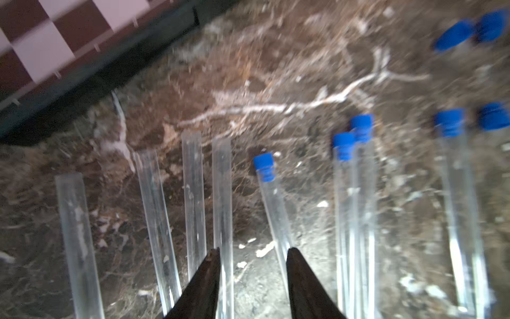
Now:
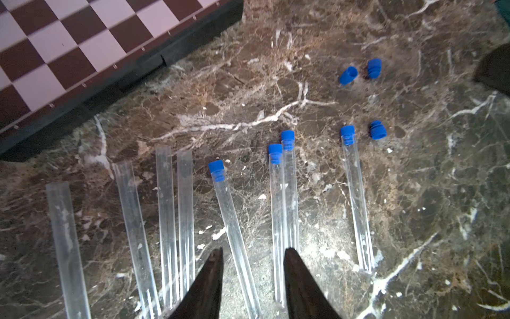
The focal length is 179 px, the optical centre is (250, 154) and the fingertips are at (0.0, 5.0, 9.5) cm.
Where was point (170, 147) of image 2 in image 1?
[202, 133]
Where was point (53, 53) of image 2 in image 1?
[61, 8]
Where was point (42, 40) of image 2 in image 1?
out of view
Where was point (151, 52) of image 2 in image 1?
[180, 4]
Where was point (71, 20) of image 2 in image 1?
out of view
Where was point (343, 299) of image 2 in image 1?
out of view
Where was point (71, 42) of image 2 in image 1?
out of view
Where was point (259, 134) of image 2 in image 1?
[320, 119]
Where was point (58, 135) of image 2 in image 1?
[69, 115]
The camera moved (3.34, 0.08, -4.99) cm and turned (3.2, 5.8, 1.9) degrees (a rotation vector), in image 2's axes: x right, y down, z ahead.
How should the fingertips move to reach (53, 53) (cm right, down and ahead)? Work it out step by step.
In image 1: (61, 8)
Lens distortion: small
Without the rotation = (61, 8) rotated by (-3.2, -5.8, -1.9) degrees = (23, 15)
Shift in y = 15 - 53 = -38 px
Pixels from centre = 15 - 154 = -139 px
Depth = (focal length * move down - pixels from centre * move ahead) / shift = (179 * 0.08 - (-139) * (-4.99)) / (-38) = (14.32 - 693.61) / (-38) = -679.29 / (-38) = 17.9 cm
Right of the camera: about -19.8 cm
Down from the camera: about -9.5 cm
From the fingertips = (right, down, depth) - fingertips = (-19.8, -9.5, 17.9) - (0.0, 5.0, 9.5) = (-19.8, -14.5, 8.4) cm
Between the fingers? no
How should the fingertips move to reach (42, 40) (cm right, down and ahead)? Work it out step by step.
In image 1: out of view, so can't triangulate
Depth: about 17.1 cm
Right of the camera: about -20.0 cm
Down from the camera: about -10.3 cm
From the fingertips = (right, down, depth) - fingertips = (-20.0, -10.3, 17.1) - (0.0, 5.0, 9.5) = (-20.0, -15.3, 7.6) cm
Between the fingers? no
